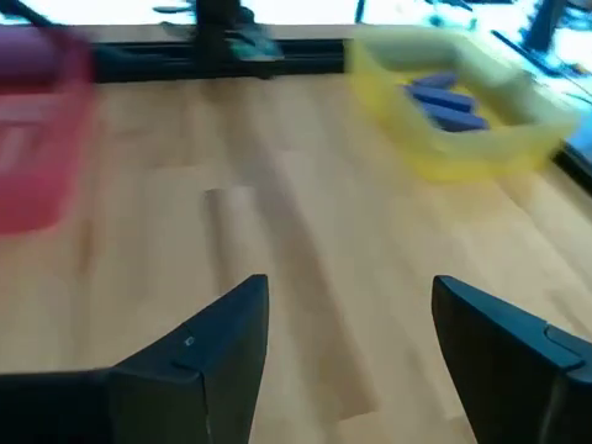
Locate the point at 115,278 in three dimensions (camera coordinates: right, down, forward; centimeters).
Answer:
(-13.6, 4.2, 31.2)

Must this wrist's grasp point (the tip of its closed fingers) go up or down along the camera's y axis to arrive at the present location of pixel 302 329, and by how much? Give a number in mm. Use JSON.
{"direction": "down", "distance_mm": 59}

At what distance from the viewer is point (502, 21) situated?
128.05 inches

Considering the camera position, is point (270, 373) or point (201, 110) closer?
point (270, 373)

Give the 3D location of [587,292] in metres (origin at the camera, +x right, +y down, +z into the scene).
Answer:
(0.253, 0.062, 0.330)

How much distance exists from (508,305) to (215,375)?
0.062 m

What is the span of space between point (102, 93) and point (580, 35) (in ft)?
13.663

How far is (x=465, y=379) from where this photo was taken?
8.7 cm

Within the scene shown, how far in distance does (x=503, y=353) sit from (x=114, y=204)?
35.8 cm

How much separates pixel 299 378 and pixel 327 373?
0.019 meters

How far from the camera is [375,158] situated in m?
0.441

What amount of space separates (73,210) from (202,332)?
1.097ft

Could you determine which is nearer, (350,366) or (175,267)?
(350,366)

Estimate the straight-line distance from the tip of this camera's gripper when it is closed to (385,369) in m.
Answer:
0.190

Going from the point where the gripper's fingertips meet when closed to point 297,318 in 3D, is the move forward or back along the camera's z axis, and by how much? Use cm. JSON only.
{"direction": "forward", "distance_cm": 18.8}

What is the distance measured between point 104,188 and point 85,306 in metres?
0.128

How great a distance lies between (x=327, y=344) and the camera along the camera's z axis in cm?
28.4

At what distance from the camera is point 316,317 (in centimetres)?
29.8

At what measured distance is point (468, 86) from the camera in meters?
0.573

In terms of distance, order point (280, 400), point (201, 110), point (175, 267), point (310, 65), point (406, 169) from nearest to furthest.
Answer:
point (280, 400) → point (175, 267) → point (406, 169) → point (201, 110) → point (310, 65)

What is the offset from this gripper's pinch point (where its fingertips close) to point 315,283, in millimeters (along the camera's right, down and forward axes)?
(-2, 30, 212)

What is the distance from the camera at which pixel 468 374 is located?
8.5 centimetres

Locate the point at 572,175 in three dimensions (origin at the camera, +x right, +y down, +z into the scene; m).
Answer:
(0.320, -0.053, 0.441)

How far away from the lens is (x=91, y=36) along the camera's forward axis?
21.20 inches

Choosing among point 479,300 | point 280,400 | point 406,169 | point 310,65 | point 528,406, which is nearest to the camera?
point 528,406

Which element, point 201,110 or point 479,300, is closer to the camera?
point 479,300

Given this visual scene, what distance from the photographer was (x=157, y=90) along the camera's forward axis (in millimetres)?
505
